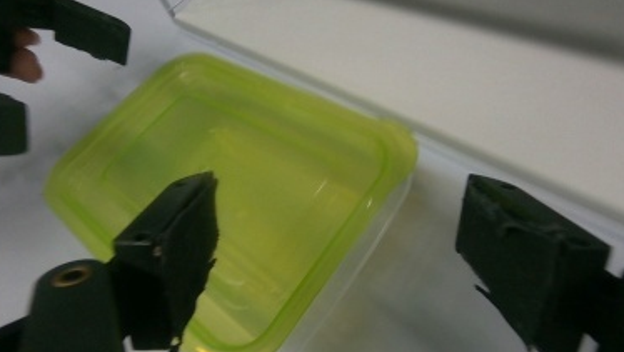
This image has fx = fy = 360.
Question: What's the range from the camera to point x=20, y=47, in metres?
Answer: about 0.193 m

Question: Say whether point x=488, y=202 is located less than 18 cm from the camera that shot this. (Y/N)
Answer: Y

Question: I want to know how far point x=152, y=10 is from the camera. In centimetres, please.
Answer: about 34.4 cm

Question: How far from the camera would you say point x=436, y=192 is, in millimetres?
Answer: about 181 mm

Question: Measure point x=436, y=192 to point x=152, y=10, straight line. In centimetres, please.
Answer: about 31.7 cm

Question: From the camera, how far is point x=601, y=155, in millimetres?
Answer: about 158 mm

